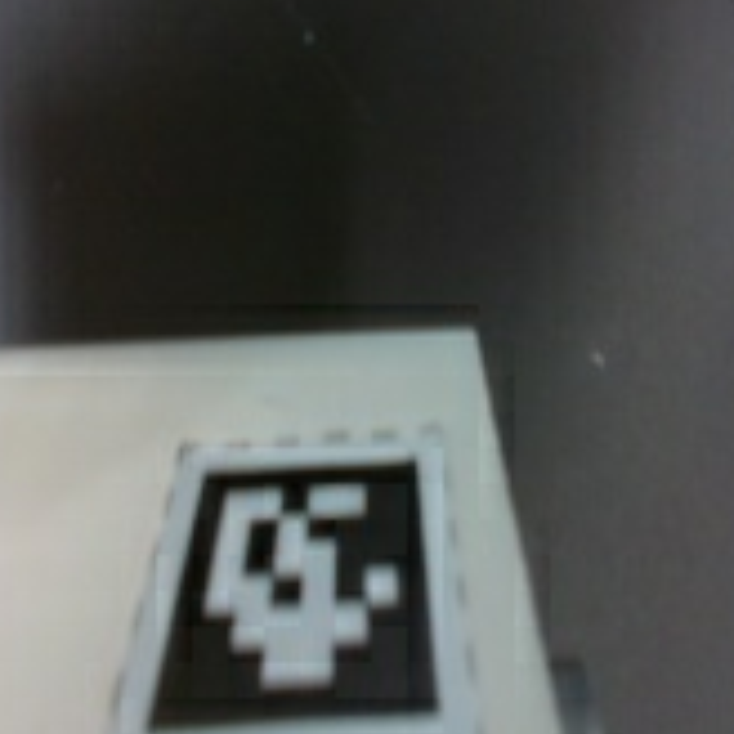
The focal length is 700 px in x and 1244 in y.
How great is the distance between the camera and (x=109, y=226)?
116 mm

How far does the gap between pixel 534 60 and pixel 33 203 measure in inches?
3.23

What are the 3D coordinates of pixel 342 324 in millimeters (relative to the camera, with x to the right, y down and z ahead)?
(-4, -4, 121)

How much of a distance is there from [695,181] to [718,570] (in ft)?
0.14

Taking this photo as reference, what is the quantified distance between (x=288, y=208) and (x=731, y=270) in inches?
3.01

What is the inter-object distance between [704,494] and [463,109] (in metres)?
0.06

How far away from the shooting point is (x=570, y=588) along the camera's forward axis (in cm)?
13.4

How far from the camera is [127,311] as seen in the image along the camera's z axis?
120 mm

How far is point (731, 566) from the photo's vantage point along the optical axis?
0.13 m

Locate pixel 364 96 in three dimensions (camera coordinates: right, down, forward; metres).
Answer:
(0.000, -0.025, 0.113)

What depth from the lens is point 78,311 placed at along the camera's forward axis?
0.12 m

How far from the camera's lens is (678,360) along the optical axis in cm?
12.5

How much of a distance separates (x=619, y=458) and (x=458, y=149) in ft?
0.15

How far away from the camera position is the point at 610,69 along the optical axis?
0.11 m

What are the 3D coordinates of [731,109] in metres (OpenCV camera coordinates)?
(0.060, -0.024, 0.116)

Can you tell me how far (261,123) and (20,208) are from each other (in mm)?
40

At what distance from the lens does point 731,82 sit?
115 millimetres

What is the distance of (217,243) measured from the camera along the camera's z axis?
0.386 ft
